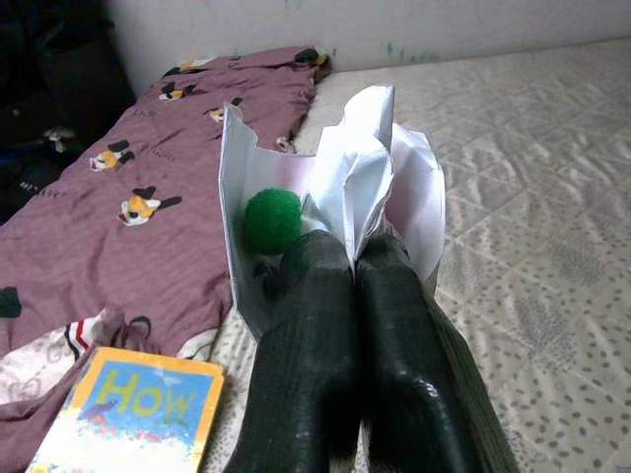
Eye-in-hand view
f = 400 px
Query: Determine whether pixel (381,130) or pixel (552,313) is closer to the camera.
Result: pixel (381,130)
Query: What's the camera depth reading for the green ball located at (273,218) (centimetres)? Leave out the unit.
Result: 10
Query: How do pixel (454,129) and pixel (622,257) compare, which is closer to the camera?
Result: pixel (622,257)
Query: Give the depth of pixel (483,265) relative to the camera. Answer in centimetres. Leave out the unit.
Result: 59
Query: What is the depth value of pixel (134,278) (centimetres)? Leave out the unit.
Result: 67
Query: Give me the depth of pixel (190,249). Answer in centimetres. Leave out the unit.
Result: 70
